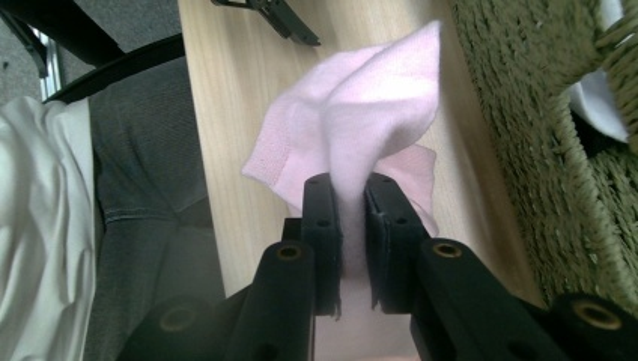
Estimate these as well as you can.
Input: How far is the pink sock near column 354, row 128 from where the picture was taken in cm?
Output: About 10 cm
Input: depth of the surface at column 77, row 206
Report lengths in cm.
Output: About 31 cm
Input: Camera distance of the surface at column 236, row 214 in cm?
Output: About 23 cm
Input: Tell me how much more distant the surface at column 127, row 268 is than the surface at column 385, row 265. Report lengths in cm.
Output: About 24 cm
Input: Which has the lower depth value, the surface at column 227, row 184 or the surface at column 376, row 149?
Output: The surface at column 376, row 149
